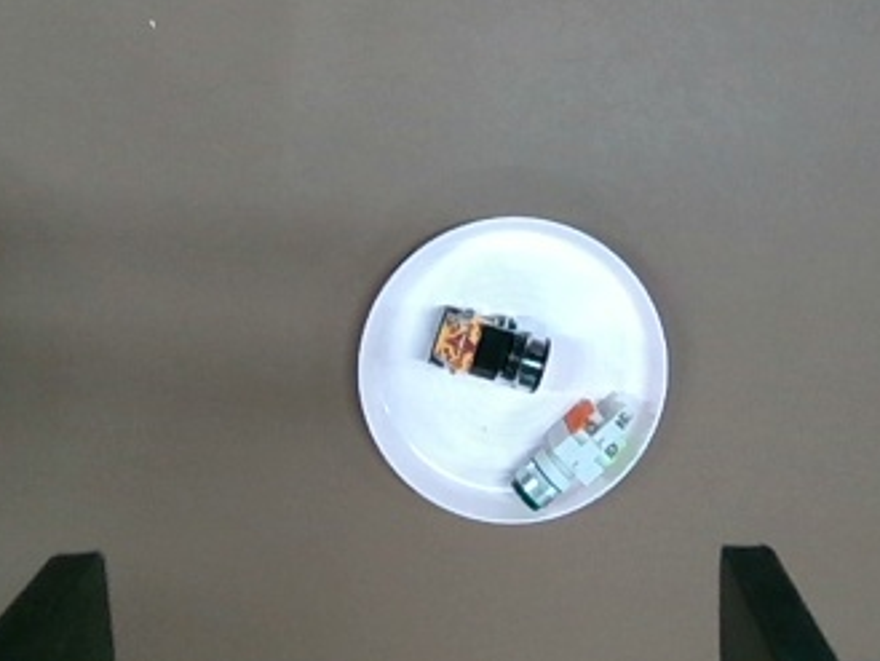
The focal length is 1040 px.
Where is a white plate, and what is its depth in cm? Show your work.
Pixel: (456, 434)
Edge pixels: (359, 370), (667, 370)
Apparent span = 667 - 359 = 308 px
Actual span ~ 18.5 cm
Depth = focal length * actual span / apparent span = 1040 * 18.5 / 308 = 62.5 cm
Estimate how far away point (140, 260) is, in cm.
62.4
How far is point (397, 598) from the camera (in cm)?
63.8
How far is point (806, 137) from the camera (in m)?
0.64
